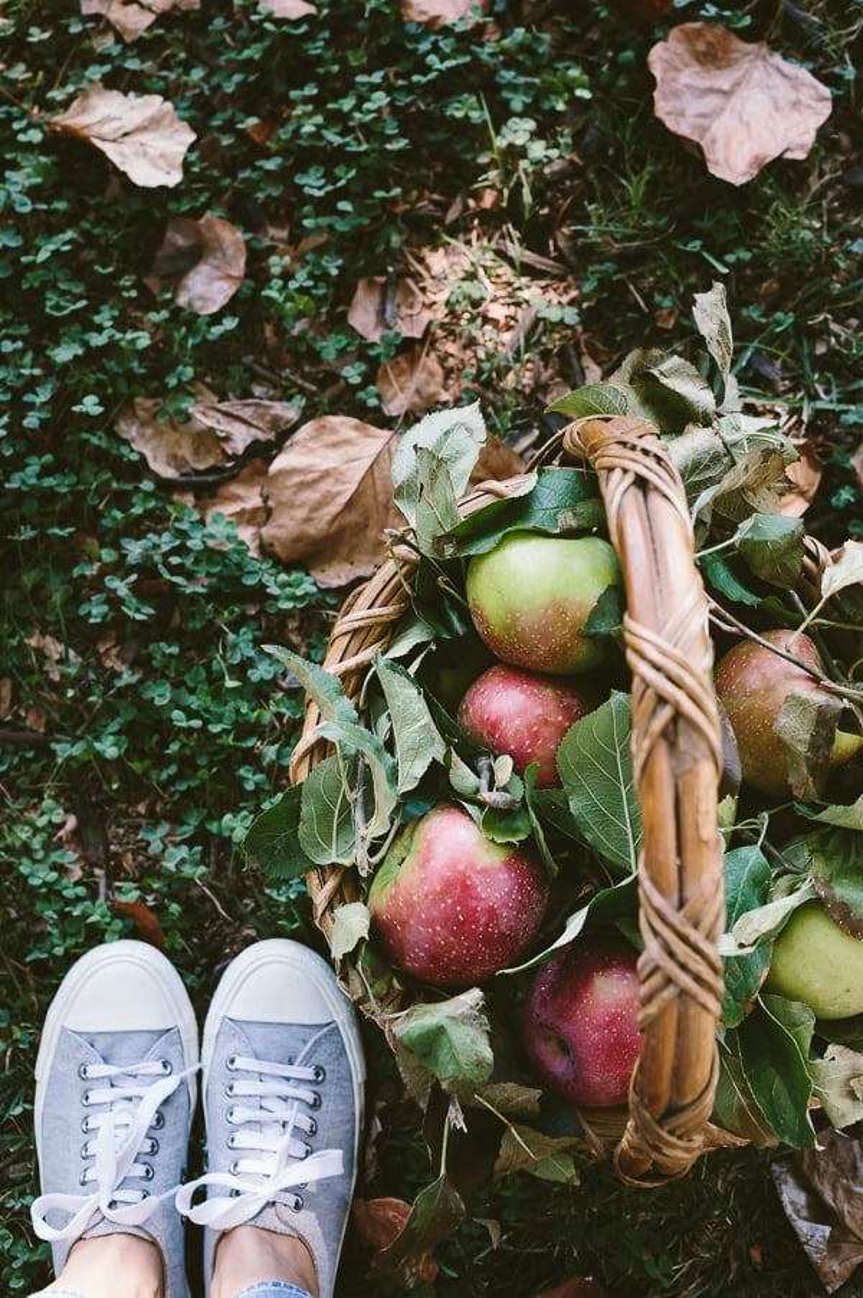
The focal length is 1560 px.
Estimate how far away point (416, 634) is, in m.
0.80
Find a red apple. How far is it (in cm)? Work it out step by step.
Location: (455, 900)
Opposite edges: (380, 866), (532, 935)
Apparent size = √((532 - 380)² + (935 - 866)²) = 167 px
Real size ≈ 7.9 cm
Depth = focal length · real size / apparent size = 1560 · 7.9 / 167 = 73.8 cm
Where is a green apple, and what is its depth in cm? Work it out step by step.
Location: (541, 600)
Opposite edges: (502, 660), (581, 536)
Apparent size = √((581 - 502)² + (660 - 536)²) = 147 px
Real size ≈ 7.0 cm
Depth = focal length · real size / apparent size = 1560 · 7.0 / 147 = 74.3 cm
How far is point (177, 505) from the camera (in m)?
0.99
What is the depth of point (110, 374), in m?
1.00
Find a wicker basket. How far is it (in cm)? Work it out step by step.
Location: (659, 785)
Opposite edges: (567, 429), (682, 1170)
Apparent size = √((682 - 567)² + (1170 - 429)²) = 750 px
Real size ≈ 30.6 cm
Depth = focal length · real size / apparent size = 1560 · 30.6 / 750 = 63.6 cm
